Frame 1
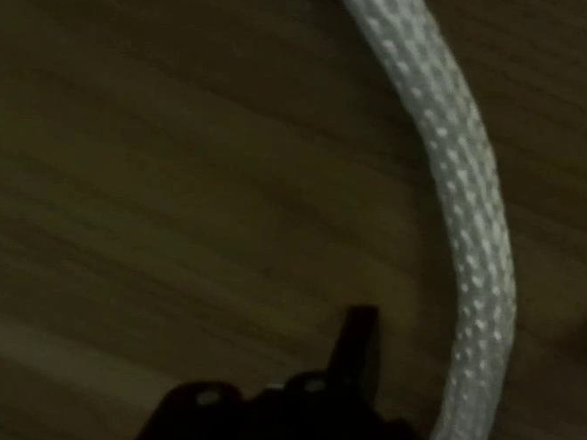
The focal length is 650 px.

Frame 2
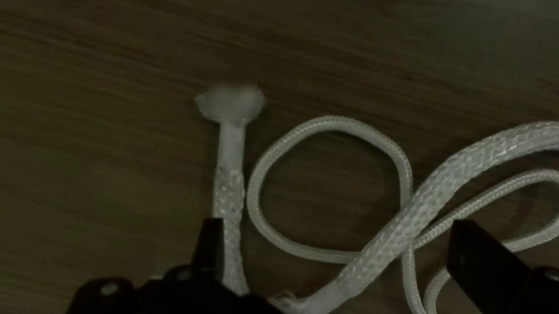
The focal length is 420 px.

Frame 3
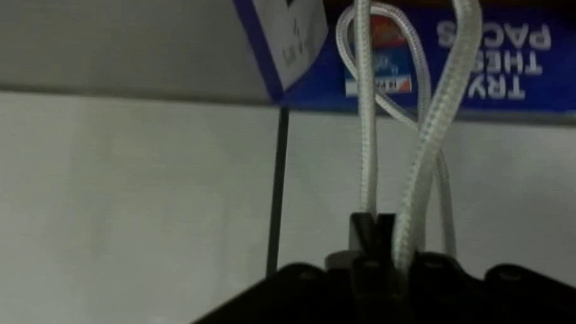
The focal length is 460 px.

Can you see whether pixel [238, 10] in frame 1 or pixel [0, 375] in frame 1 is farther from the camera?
Pixel [0, 375] in frame 1
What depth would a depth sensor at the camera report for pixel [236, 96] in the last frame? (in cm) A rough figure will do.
33 centimetres
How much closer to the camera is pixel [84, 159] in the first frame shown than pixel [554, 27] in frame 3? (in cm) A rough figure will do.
18 centimetres
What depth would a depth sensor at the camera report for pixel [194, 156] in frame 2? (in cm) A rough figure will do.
20 centimetres
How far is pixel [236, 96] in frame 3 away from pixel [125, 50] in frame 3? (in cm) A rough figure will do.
9 centimetres
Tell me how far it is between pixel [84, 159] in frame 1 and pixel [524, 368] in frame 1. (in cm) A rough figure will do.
12 centimetres
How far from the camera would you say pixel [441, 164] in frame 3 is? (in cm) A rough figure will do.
31 centimetres
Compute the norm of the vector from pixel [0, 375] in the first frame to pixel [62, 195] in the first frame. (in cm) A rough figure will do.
6 centimetres
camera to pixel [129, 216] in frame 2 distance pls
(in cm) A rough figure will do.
20 centimetres
